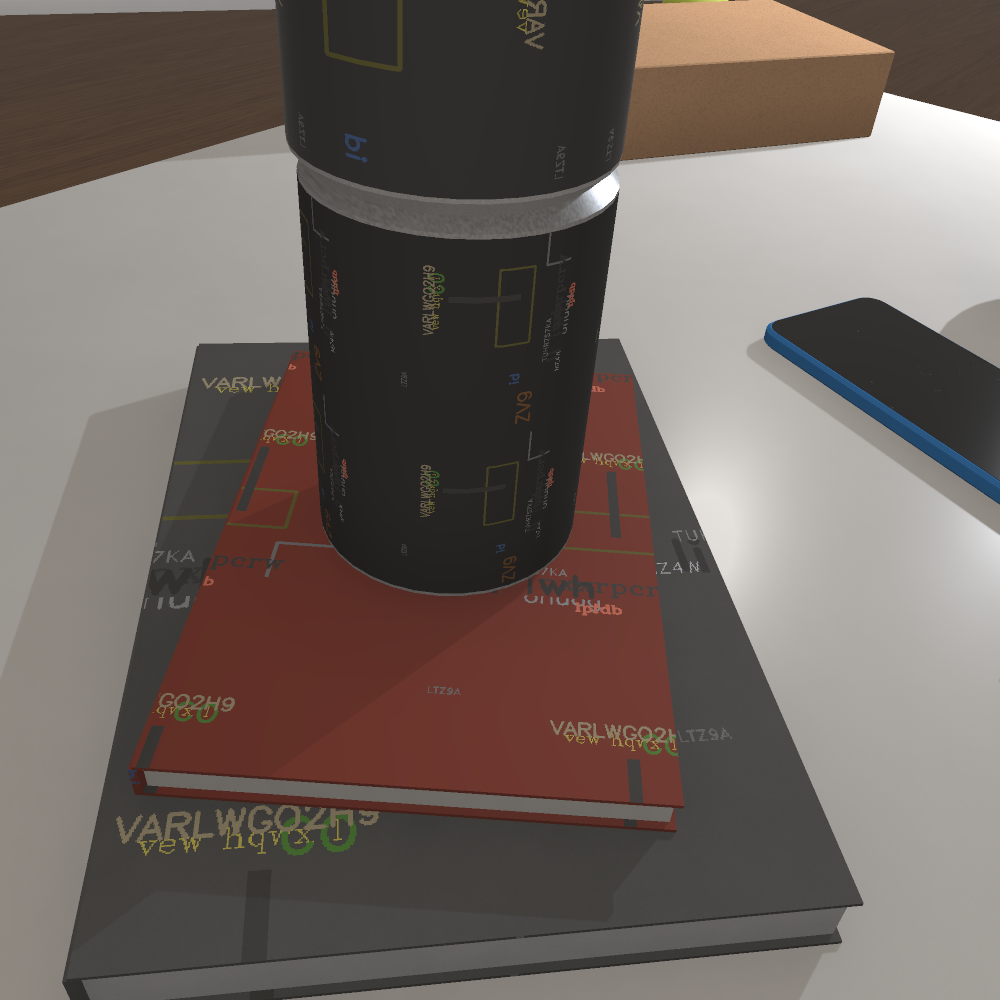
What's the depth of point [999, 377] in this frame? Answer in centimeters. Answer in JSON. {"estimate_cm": 41.9}
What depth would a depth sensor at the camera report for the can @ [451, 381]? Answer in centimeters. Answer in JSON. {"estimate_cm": 22.1}
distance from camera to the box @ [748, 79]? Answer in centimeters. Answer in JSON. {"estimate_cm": 61.5}
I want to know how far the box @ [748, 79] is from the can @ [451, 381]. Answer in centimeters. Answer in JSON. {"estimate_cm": 48.8}
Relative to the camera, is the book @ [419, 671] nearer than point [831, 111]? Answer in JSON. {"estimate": true}
